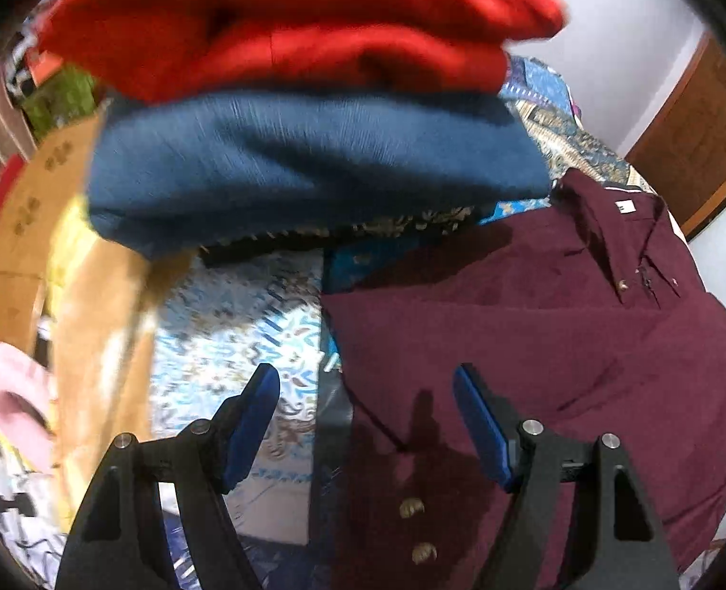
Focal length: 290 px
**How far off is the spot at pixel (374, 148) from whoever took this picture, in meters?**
The camera is separated from the spot at pixel (374, 148) by 0.092 meters.

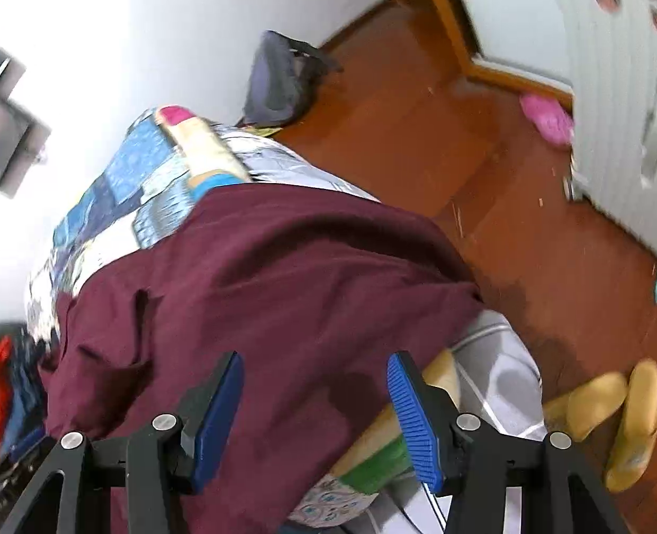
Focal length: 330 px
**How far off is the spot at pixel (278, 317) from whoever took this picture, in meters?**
The camera is separated from the spot at pixel (278, 317) by 0.165 meters.

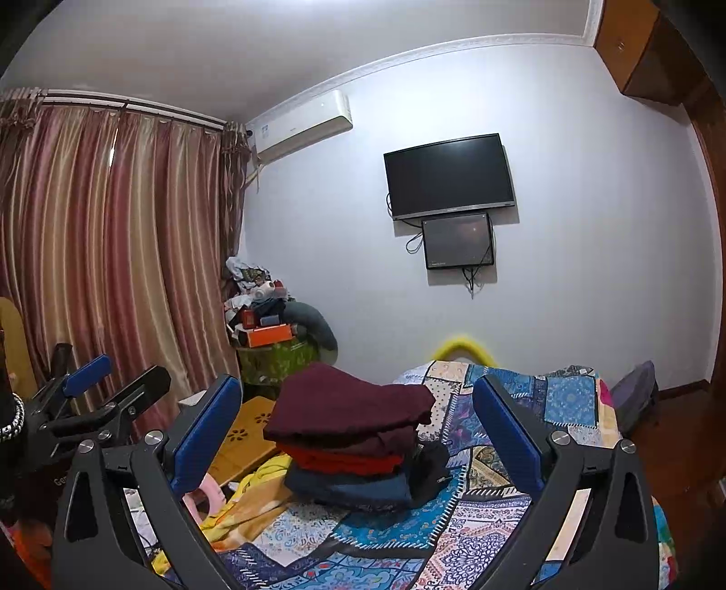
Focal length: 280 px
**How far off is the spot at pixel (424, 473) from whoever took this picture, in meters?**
The camera is separated from the spot at pixel (424, 473) by 0.512 meters.

